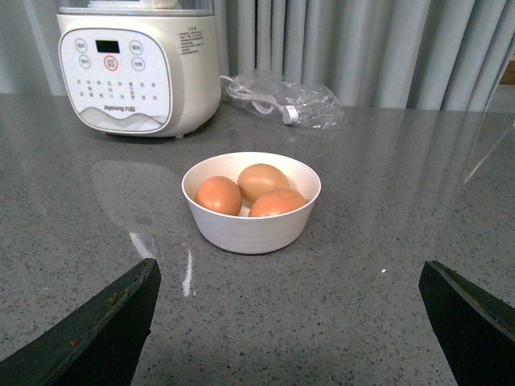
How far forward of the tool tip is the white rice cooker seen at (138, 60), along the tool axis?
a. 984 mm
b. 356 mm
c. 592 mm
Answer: b
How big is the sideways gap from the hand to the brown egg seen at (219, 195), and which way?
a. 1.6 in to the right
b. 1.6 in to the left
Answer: b
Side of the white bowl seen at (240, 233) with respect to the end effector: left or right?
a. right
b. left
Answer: b
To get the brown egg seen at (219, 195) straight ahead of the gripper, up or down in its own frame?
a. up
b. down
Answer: b
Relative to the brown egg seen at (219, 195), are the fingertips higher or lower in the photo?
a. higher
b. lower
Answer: b
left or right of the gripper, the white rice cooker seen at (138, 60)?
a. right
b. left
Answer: b
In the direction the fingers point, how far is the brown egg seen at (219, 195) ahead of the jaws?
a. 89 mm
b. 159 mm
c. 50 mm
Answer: b
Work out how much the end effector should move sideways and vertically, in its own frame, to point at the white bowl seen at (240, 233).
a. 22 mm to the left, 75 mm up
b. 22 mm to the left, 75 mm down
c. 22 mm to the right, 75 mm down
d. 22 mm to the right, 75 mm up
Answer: b
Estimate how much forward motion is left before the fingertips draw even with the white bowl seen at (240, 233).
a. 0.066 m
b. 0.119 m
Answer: b
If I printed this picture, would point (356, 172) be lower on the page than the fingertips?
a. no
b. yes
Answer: a
